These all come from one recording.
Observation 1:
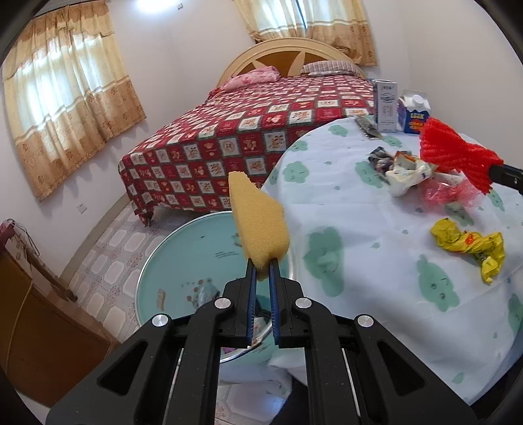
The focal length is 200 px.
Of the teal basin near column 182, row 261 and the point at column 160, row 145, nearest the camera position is the teal basin near column 182, row 261.
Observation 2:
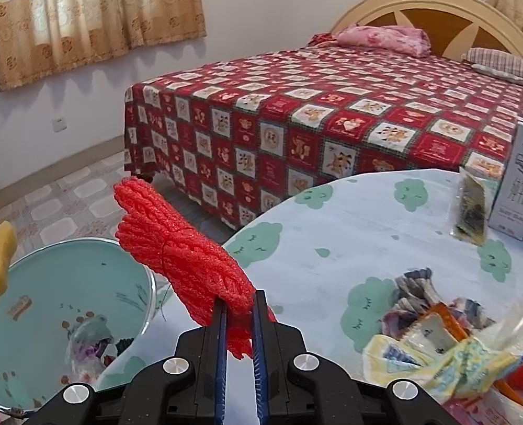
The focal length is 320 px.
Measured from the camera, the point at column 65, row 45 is 151 cm away.
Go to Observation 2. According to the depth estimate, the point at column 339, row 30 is 239 cm from the camera.
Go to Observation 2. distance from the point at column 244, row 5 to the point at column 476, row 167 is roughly 260 cm
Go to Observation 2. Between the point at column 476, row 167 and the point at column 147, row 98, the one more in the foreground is the point at column 476, row 167.
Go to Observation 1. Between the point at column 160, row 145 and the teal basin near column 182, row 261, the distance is 78 cm.
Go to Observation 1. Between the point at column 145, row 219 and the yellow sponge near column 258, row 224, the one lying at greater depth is the point at column 145, row 219.
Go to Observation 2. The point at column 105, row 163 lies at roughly 200 cm from the camera.
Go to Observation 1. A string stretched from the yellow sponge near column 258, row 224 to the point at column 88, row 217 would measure 211 cm.
